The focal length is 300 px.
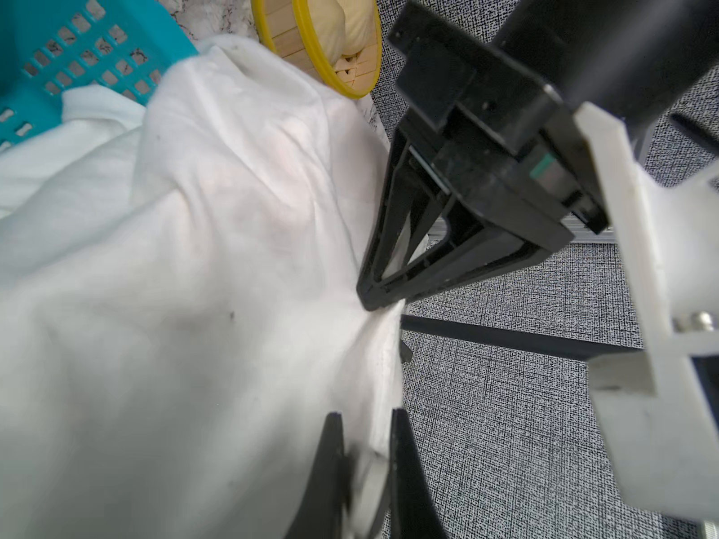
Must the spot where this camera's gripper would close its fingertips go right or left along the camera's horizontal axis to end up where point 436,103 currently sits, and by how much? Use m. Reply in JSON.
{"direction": "right", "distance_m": 0.018}

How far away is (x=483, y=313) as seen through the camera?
2.268 feet

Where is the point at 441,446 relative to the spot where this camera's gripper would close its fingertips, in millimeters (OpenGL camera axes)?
(156, -267, -485)

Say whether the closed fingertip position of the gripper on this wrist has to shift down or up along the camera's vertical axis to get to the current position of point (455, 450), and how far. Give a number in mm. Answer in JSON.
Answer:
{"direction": "down", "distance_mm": 269}

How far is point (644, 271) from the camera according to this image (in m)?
0.066

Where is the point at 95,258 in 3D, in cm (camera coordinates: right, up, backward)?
(-7.7, 0.3, -8.9)

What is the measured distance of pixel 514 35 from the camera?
8.9 centimetres

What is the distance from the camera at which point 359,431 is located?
113mm

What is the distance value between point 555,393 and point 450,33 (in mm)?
646

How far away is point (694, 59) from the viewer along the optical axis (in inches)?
3.09

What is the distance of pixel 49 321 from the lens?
84mm

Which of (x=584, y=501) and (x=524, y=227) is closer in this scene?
(x=524, y=227)

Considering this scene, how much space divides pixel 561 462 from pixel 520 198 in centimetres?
60.4

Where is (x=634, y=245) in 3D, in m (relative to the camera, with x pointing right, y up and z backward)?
(0.063, 0.005, -0.067)

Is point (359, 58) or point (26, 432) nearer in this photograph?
point (26, 432)

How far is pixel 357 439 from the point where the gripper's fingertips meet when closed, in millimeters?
16

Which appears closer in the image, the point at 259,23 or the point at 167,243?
the point at 167,243

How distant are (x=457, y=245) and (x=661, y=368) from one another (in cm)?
5.8

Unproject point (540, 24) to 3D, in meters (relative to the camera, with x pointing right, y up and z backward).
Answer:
(0.052, 0.065, -0.083)

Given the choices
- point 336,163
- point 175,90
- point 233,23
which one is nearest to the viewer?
point 175,90

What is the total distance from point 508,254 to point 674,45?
0.211 ft

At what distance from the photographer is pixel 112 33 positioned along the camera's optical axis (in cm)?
15.5

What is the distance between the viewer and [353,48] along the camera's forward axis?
38.0cm

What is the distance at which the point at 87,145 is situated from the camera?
158 millimetres

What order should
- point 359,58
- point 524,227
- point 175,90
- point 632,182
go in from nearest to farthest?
point 632,182 < point 524,227 < point 175,90 < point 359,58

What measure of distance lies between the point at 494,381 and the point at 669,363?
2.016ft

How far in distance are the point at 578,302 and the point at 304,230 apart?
2.261ft
